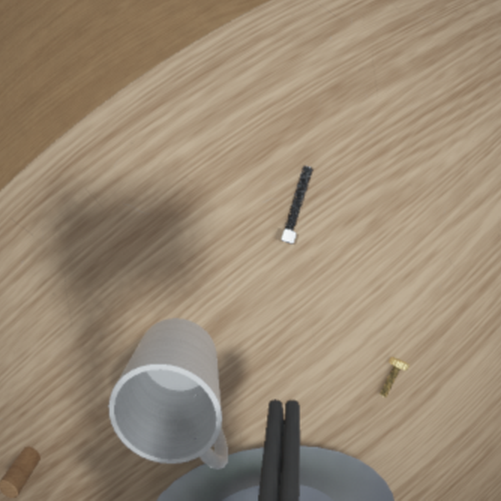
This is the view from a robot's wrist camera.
Sideways, where's the bolt seen at 296,207 compared to the fingertips? Answer in centimeters. Just the number. Use signs: + is right.
0.1
For the hand to aim right at the cylinder seen at 18,473, up or down according to its camera?
down
Relative to my gripper, is the mug seen at 171,399 on the left or the right?
left
Is the cylinder seen at 18,473 on the gripper's right or left side?
left
Tell me how far the end effector's fingertips are from the bolt seen at 393,374. Answer in centimeters. Just the number.
21.0
